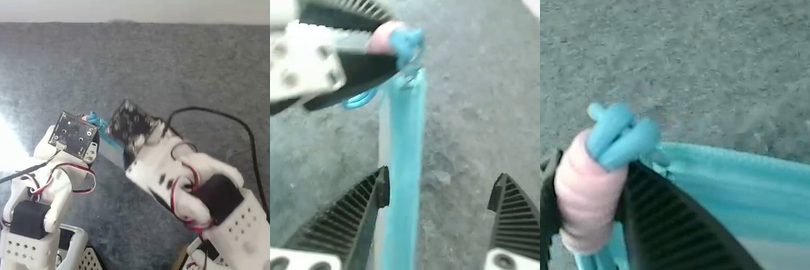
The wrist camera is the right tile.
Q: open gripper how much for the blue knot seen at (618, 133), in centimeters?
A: That'd be about 1.4 centimeters.
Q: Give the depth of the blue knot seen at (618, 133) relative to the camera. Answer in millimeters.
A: I'd say 95 millimeters.
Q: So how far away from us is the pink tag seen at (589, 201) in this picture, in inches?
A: The pink tag seen at (589, 201) sits about 3.8 inches away.
